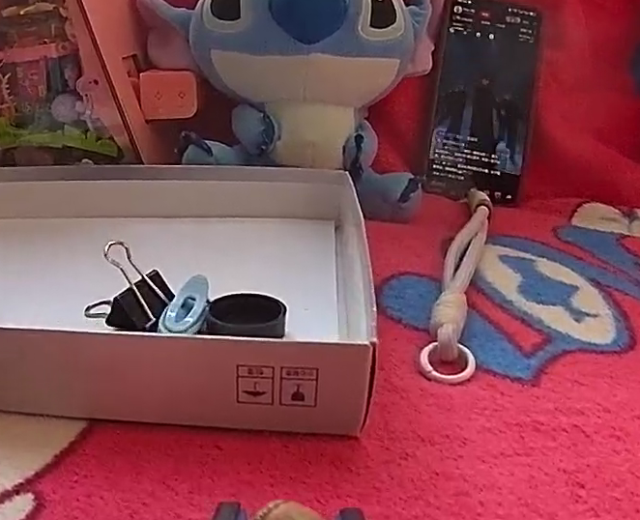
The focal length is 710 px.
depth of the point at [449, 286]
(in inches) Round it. The point at [449, 286] has a depth from the camera of 14 in.
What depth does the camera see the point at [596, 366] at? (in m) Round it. In this image, the depth of the point at [596, 366] is roughly 0.30 m.
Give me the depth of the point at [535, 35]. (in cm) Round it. The point at [535, 35] sits 54 cm from the camera.
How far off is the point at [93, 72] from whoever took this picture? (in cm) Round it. The point at [93, 72] lies at roughly 45 cm from the camera.
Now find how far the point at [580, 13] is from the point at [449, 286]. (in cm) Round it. Straight-line distance, the point at [449, 286] to the point at [580, 13]: 33 cm.
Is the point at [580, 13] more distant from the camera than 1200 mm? nope
